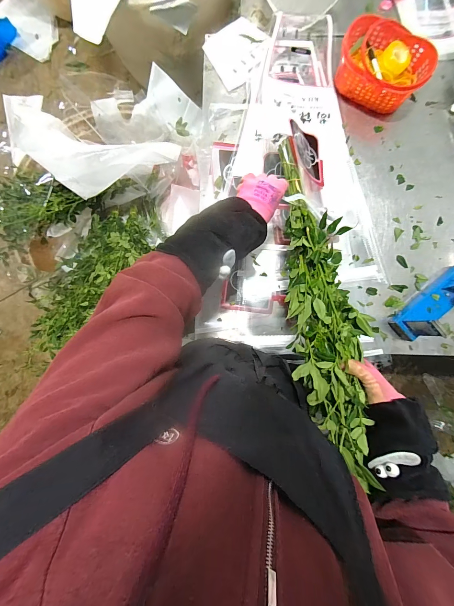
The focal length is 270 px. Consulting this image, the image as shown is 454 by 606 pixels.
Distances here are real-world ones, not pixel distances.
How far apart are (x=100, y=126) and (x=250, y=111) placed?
57.8 cm

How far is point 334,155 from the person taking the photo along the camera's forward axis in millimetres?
658

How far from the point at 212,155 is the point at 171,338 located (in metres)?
0.505

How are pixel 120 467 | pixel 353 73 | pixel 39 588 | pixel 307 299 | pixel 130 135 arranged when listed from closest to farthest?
pixel 39 588
pixel 120 467
pixel 307 299
pixel 353 73
pixel 130 135

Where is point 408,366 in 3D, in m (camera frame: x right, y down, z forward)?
(0.990, 0.345, 1.460)

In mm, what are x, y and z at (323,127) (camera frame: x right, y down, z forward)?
(235, -430, 656)

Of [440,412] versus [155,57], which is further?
[440,412]

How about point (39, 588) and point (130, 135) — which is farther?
point (130, 135)

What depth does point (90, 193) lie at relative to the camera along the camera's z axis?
922 millimetres

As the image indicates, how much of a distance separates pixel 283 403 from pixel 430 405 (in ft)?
4.767

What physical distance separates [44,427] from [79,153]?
91.2 cm

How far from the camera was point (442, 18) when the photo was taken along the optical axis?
2.192 feet

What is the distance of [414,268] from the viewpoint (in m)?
0.650

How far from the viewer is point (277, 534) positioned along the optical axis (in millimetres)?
188

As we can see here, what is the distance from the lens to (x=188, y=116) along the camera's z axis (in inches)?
32.68

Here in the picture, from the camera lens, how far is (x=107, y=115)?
2.902 ft

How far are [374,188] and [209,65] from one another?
1.705 feet

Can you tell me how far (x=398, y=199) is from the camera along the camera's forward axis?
0.654 metres

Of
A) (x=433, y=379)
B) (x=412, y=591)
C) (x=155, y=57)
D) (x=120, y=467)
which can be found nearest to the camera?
(x=120, y=467)

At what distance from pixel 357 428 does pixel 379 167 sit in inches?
23.68

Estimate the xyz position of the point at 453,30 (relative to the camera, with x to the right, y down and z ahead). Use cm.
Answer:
(56.7, -68.1, 66.9)

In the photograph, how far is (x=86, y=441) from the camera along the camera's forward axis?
0.172 metres

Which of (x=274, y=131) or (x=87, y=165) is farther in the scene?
(x=87, y=165)
